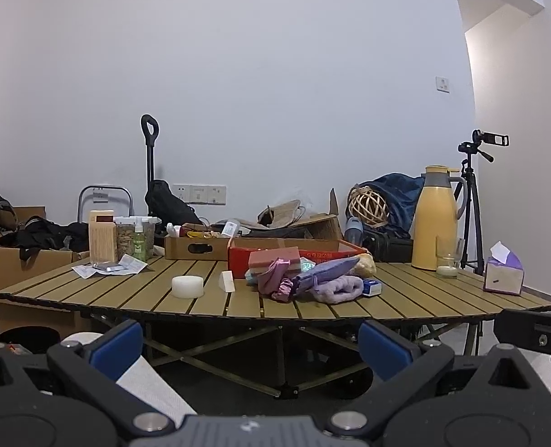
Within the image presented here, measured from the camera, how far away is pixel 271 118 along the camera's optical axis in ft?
5.12

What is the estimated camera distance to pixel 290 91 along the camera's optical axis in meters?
1.56

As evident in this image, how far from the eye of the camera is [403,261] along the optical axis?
1.12m

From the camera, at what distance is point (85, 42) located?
143.6 cm

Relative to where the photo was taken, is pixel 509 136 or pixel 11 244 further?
pixel 509 136

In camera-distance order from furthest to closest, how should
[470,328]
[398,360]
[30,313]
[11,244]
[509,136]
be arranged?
[509,136] → [11,244] → [30,313] → [470,328] → [398,360]

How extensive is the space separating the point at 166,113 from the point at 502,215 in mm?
2660

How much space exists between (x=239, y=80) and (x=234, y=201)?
59.4cm

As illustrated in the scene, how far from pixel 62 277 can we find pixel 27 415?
752 millimetres

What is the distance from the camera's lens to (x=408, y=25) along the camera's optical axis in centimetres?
158.0

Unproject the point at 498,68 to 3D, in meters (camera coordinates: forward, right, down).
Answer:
(2.404, 2.089, -1.461)

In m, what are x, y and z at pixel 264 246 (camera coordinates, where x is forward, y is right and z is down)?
(0.979, -0.033, 0.067)

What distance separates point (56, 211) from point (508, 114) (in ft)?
11.17

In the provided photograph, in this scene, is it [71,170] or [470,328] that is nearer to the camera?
[470,328]

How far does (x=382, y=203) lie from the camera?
1.44 meters

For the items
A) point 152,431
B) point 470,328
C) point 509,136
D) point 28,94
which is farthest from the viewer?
point 509,136

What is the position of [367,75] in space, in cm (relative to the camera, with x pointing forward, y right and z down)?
(158.1, 48.0, -76.2)

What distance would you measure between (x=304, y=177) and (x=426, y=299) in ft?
3.43

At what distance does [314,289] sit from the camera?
58.8cm

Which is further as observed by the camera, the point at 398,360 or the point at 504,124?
the point at 504,124

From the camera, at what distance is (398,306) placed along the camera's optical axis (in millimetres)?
576

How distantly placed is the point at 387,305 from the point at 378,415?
22.43 inches

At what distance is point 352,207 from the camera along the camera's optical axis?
149.2cm
